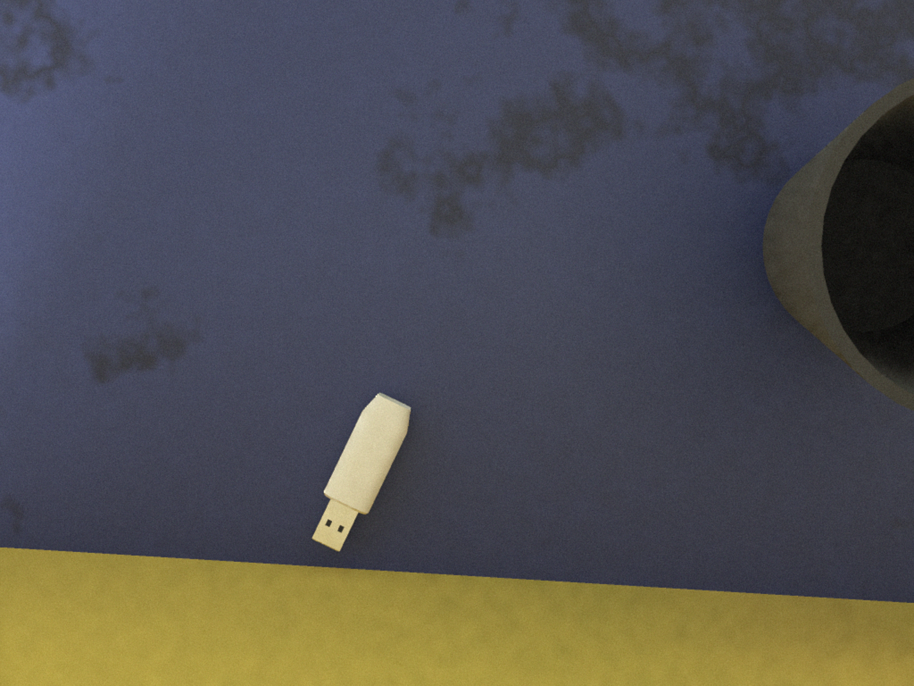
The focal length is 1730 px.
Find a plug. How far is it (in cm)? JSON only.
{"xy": [362, 467], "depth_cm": 45.0}
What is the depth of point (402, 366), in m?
0.461
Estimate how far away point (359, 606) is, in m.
0.416
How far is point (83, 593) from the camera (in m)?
0.412
